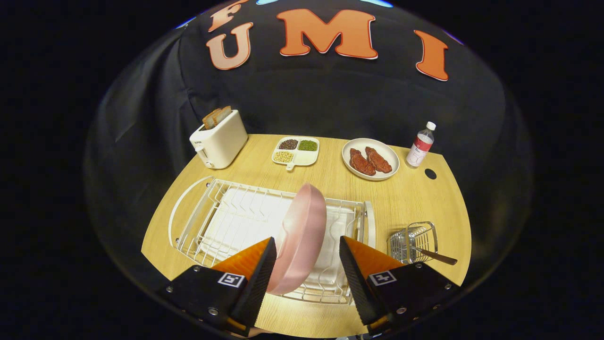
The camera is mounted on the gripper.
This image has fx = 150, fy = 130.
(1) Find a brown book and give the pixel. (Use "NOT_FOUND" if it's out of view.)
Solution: NOT_FOUND
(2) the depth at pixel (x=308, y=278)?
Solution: 0.24 m
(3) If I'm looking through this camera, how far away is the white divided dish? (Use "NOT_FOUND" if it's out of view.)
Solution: 0.50 m
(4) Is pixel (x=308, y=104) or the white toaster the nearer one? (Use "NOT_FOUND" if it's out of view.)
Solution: the white toaster
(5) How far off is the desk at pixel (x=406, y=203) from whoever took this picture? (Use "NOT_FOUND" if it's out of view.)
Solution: 0.36 m
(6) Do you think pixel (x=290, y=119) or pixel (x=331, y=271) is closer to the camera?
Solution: pixel (x=331, y=271)
